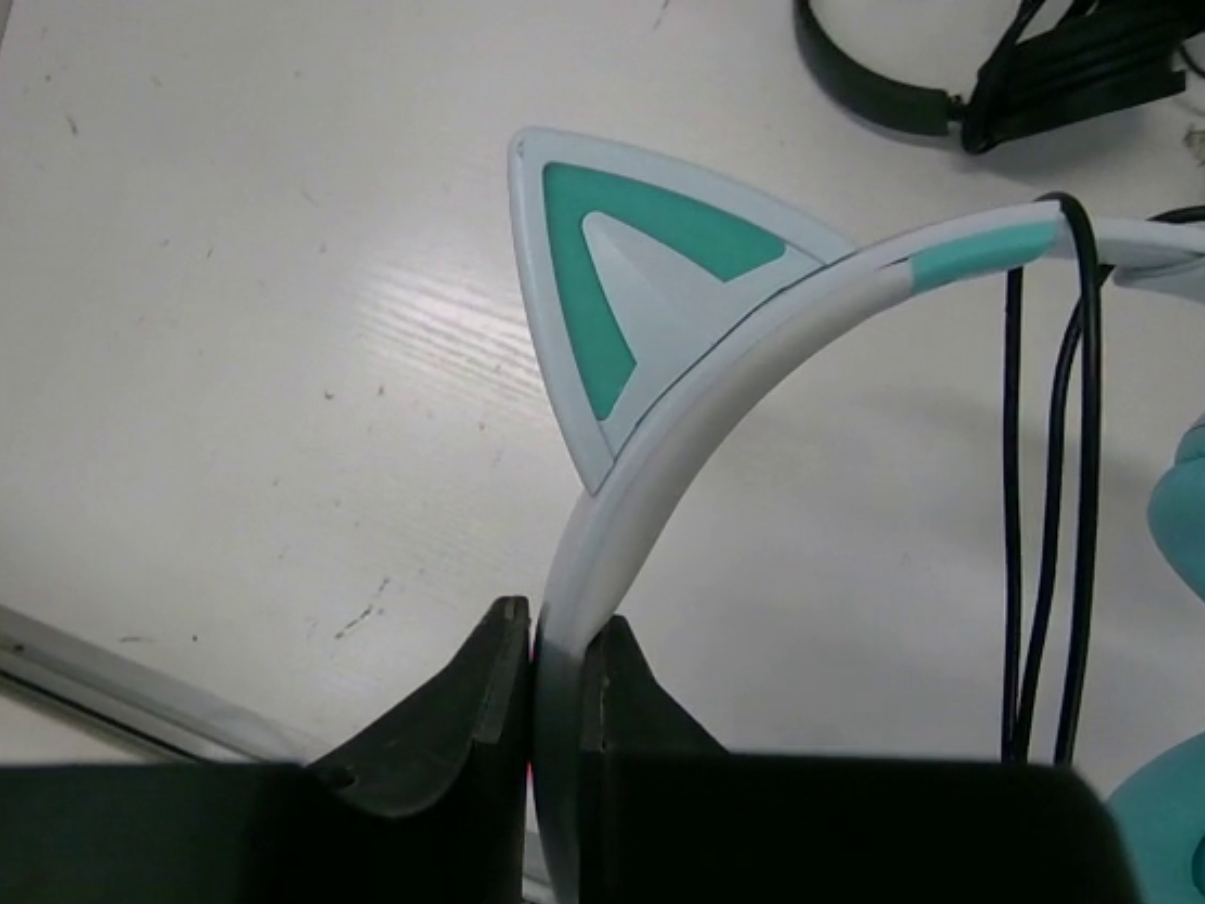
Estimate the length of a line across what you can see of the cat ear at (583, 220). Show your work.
Actual span ≈ 4.0 cm
Edges: (512, 144), (705, 352)
Span in pixels = √((705 − 512)² + (352 − 144)²) = 284 px
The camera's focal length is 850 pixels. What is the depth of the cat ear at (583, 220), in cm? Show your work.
Depth = focal length × actual span ÷ span in pixels = 850 × 4.0 ÷ 284 = 12.0 cm
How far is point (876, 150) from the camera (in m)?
0.365
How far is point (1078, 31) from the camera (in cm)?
29.6
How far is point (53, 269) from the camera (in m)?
0.415
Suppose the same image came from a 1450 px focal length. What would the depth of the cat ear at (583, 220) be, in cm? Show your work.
Depth = focal length × actual span ÷ span in pixels = 1450 × 4.0 ÷ 284 = 20.4 cm
